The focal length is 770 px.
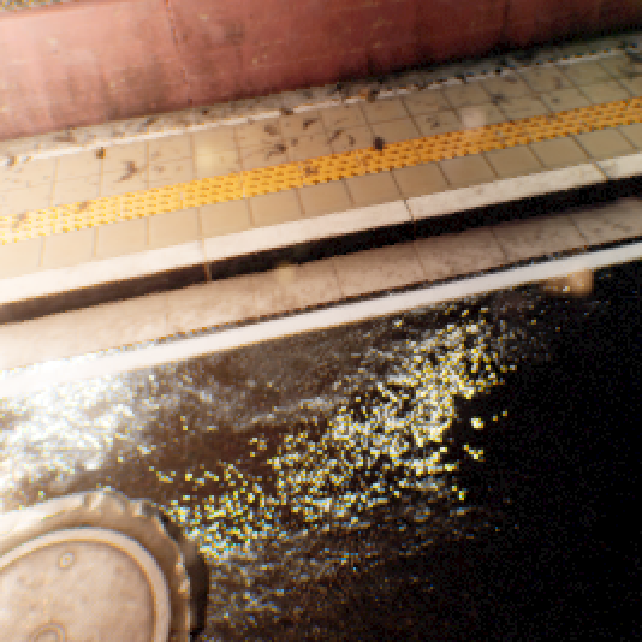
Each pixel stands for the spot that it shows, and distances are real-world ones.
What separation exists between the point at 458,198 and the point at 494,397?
1537 millimetres

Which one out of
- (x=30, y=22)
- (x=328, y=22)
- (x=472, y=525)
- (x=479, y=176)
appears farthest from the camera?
(x=328, y=22)

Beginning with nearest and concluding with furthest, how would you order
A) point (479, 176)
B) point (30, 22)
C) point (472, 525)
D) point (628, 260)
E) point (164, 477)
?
point (472, 525) → point (164, 477) → point (628, 260) → point (479, 176) → point (30, 22)

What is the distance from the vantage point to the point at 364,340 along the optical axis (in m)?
4.59

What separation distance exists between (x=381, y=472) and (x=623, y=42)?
466cm

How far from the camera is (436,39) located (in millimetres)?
6213

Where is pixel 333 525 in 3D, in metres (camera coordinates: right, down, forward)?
(0.07, 0.93, 3.79)

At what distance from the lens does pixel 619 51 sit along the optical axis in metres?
6.31

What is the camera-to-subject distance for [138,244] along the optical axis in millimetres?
5137

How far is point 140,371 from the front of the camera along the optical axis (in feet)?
15.2

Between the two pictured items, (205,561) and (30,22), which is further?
(30,22)

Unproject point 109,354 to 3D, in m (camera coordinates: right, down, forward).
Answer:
(-1.25, 0.17, 4.75)

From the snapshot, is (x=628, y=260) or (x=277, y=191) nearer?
(x=628, y=260)

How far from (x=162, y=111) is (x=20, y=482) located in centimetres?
328

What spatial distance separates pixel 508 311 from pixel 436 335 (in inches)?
18.7

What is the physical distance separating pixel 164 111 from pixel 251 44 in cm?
92

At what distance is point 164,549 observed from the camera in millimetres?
3822

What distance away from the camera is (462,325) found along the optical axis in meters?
4.57

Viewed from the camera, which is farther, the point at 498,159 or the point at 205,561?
the point at 498,159

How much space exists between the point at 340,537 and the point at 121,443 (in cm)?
131

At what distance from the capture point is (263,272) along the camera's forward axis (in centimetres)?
507

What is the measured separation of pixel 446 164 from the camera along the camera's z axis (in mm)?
5394

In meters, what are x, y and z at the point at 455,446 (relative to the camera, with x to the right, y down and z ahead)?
(0.70, 0.61, 4.01)
